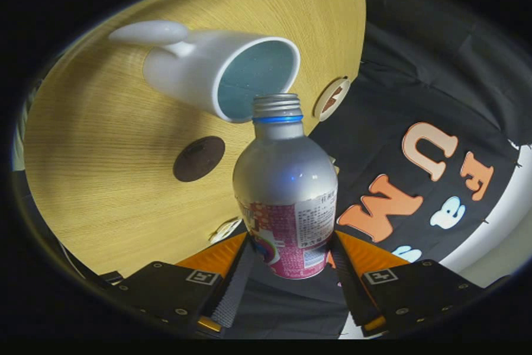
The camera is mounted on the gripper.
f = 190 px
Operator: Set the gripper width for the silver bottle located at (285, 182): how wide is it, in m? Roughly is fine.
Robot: ~0.06 m.
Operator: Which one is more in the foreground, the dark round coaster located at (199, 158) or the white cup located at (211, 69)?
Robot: The white cup.
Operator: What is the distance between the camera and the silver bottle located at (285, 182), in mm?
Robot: ~98 mm.
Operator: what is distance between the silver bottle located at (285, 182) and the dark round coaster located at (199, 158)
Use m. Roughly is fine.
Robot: ~0.23 m.
